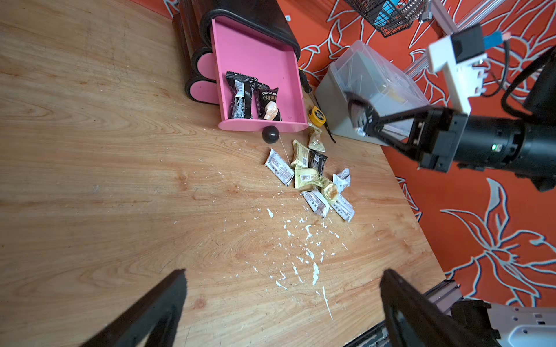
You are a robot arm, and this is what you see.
**Question:** Which way and how far, on each of its three axes, should the hand travel to reach the black packet at pixel (x=242, y=83)?
A. 6.5 cm to the right, then 5.9 cm down, then 28.7 cm forward
B. 6.5 cm to the right, then 5.9 cm up, then 28.7 cm forward
C. 6.5 cm to the left, then 5.9 cm up, then 28.7 cm forward
D. 6.5 cm to the left, then 5.9 cm down, then 28.7 cm forward
**Answer:** C.

**Question:** i need the depth for the white packet at pixel (x=279, y=166)
A. 43.3 cm
B. 19.9 cm
**Answer:** A.

